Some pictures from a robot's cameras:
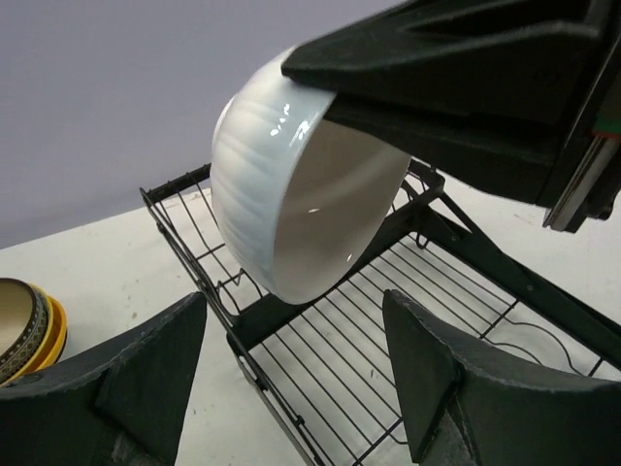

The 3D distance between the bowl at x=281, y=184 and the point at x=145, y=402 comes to 7 cm.
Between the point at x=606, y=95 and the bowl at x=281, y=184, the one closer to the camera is the point at x=606, y=95.
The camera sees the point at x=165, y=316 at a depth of 12 cm.
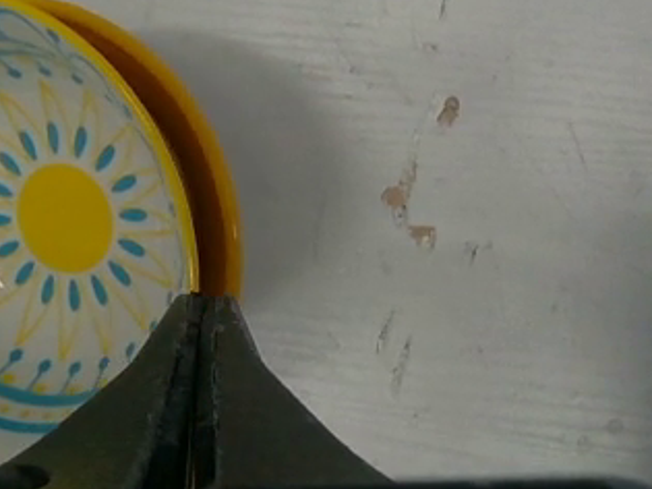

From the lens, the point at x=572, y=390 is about 25 cm away.
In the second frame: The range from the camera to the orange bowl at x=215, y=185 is 17 cm.
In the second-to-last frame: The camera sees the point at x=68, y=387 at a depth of 7 cm.
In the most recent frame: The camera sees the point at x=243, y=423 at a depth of 9 cm.
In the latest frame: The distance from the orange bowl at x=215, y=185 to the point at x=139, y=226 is 5 cm.
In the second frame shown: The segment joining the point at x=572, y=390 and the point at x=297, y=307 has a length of 9 cm.
